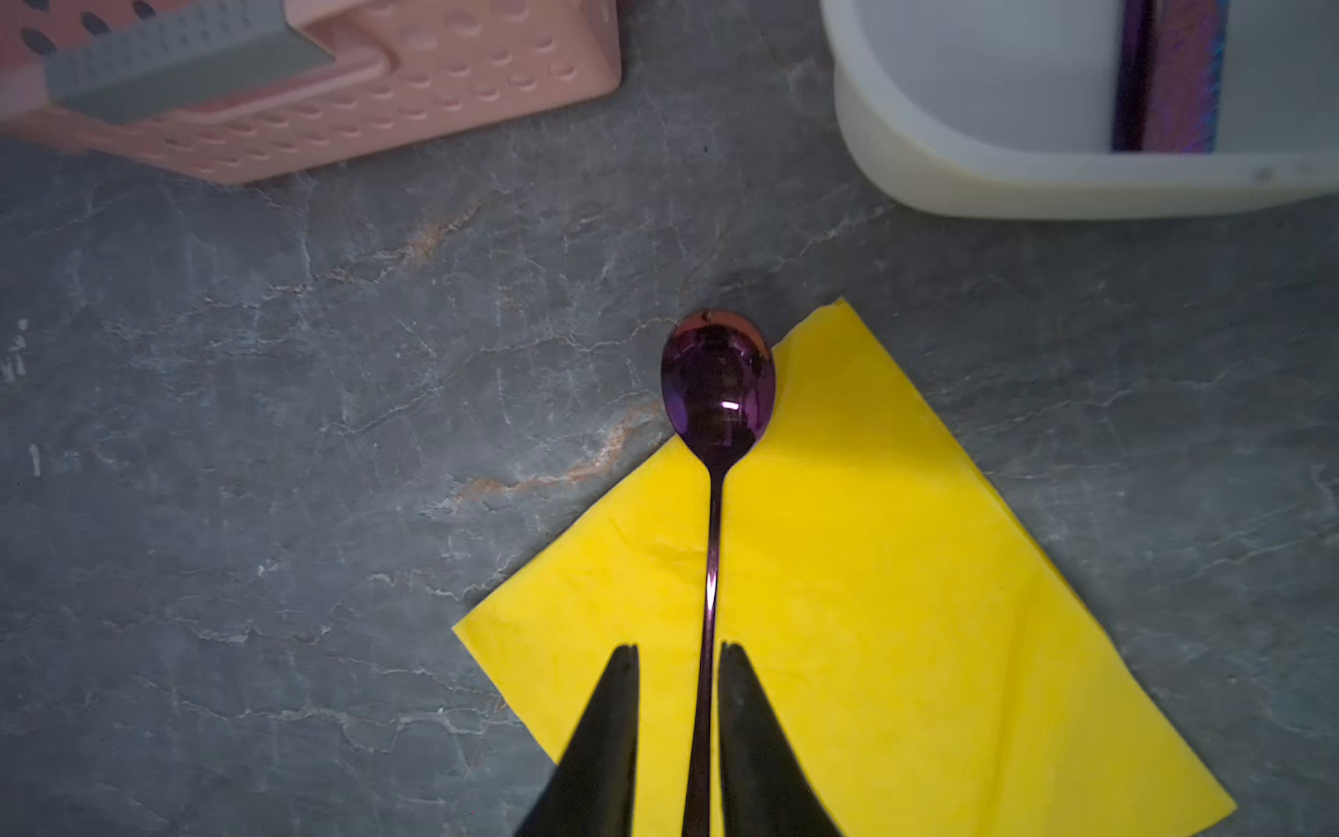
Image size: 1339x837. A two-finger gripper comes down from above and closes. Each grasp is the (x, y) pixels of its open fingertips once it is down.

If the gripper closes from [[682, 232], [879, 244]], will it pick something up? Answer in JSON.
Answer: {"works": false, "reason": "misses"}

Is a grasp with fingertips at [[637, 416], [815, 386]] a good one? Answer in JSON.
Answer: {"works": true}

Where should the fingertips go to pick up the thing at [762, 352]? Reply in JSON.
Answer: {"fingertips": [[639, 397], [807, 389]]}

